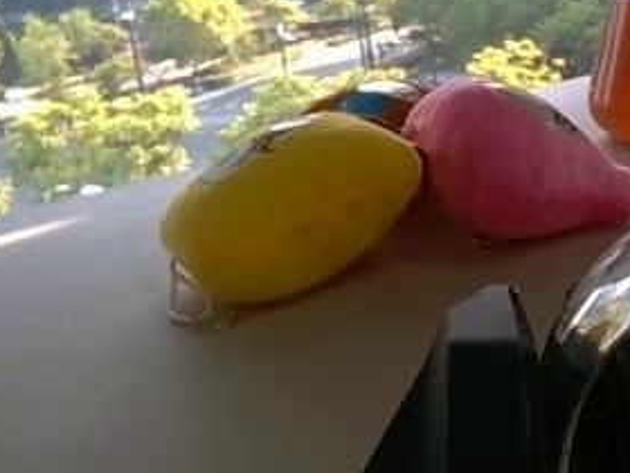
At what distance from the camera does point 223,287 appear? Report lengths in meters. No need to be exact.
About 0.32 meters
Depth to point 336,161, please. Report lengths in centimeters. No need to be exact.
About 32 centimeters
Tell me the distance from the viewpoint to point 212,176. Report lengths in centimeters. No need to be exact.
About 33 centimeters
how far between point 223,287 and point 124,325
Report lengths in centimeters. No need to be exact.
About 4 centimeters
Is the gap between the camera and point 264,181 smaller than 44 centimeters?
Yes
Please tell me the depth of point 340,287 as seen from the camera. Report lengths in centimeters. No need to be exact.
About 33 centimeters
